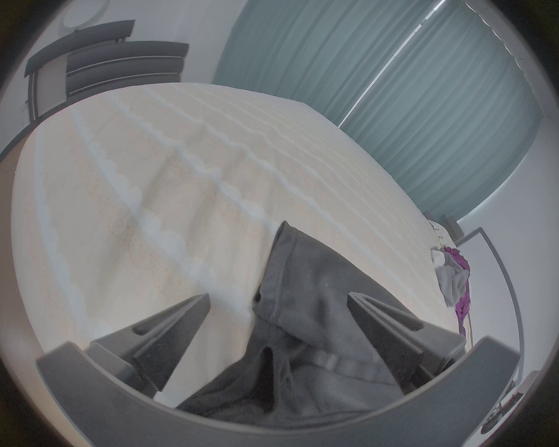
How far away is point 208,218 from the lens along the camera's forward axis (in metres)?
0.118

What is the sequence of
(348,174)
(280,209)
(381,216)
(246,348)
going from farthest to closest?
1. (348,174)
2. (381,216)
3. (280,209)
4. (246,348)

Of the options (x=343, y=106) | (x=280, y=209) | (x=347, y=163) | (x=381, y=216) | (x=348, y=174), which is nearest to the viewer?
(x=280, y=209)

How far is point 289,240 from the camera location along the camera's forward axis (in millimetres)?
145

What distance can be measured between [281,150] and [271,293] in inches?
9.07

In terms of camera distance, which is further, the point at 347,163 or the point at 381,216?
the point at 347,163

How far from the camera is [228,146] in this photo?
0.185 m

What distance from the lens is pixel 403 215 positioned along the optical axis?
48.3 cm

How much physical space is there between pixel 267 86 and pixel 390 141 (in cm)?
132.1

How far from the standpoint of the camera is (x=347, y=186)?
30.5 cm

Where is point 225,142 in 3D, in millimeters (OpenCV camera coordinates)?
(-75, -113, 187)

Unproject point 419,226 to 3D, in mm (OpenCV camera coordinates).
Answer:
(692, 12, 581)

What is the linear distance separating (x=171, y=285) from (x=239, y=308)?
0.046m

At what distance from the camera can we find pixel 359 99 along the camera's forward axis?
3.262 ft

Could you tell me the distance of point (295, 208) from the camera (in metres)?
0.179

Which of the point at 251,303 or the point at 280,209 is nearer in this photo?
the point at 251,303

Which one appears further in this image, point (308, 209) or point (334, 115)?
point (334, 115)

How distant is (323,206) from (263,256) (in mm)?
128

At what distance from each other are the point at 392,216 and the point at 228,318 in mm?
467

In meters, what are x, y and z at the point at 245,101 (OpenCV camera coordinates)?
(-0.097, -0.354, 0.356)

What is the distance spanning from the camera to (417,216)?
0.692 metres

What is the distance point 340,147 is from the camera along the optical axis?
519 mm

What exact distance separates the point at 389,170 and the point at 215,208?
1.678 meters
